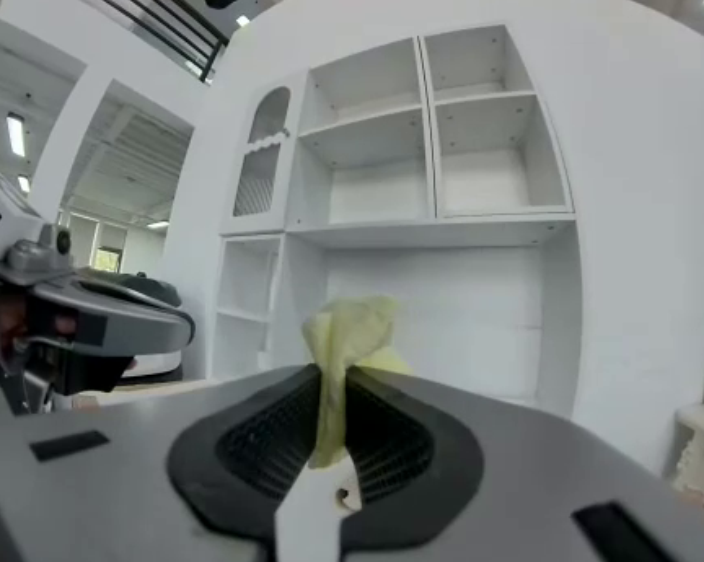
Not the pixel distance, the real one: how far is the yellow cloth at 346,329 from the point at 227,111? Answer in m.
1.985 m
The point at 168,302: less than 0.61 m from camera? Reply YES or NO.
NO
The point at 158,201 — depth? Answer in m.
3.270 m
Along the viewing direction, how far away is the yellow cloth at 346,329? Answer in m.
0.116 m
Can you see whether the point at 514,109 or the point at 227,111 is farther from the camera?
The point at 227,111
